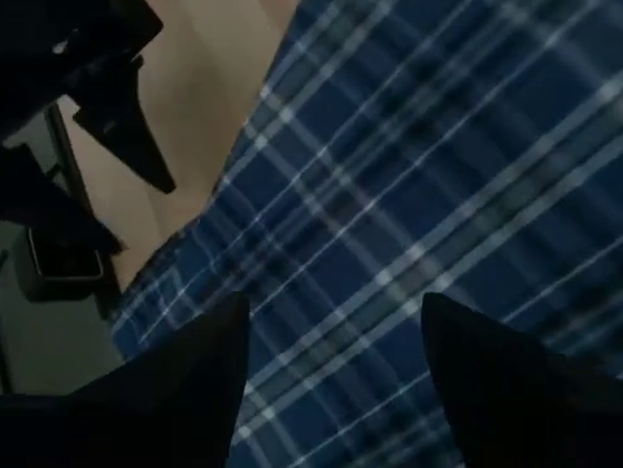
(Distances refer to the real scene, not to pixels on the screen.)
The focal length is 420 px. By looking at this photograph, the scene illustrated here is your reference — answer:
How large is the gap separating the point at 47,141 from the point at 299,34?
0.868 ft

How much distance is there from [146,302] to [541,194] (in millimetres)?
234

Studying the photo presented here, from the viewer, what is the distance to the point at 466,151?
18.1 cm

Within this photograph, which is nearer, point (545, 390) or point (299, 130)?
point (545, 390)

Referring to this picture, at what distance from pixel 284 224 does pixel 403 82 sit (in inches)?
3.39

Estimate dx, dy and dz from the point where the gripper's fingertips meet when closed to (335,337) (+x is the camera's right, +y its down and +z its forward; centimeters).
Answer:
(0.5, 3.1, 9.6)

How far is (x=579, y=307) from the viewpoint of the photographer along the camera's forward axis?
0.536 feet

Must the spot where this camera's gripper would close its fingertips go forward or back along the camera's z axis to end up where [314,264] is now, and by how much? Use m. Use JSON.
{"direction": "forward", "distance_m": 0.098}

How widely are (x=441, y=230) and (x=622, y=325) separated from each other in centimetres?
7.3

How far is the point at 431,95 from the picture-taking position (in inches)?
7.30

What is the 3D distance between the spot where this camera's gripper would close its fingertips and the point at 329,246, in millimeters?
95

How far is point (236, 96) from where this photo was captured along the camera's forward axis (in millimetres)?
264

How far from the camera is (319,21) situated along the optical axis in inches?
8.22

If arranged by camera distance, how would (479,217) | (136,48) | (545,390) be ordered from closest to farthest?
(545,390), (479,217), (136,48)

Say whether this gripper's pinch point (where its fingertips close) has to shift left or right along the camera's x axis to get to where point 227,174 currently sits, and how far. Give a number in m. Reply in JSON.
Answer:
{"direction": "left", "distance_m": 0.053}

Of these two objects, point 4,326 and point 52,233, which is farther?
point 4,326

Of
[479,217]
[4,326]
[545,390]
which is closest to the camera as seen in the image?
[545,390]

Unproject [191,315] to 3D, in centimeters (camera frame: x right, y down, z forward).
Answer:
(-7.3, 4.9, 25.1)

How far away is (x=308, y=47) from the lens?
0.211 meters

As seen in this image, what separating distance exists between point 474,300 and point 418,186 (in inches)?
2.14

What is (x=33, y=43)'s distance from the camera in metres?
0.189

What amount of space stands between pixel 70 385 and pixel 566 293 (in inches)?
75.51

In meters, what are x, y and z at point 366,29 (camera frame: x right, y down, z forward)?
(0.026, -0.096, 0.199)

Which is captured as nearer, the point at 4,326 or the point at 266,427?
the point at 266,427

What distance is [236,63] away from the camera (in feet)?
0.874

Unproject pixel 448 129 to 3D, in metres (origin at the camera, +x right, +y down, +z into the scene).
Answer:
(0.059, -0.045, 0.183)

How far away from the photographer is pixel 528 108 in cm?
17.2
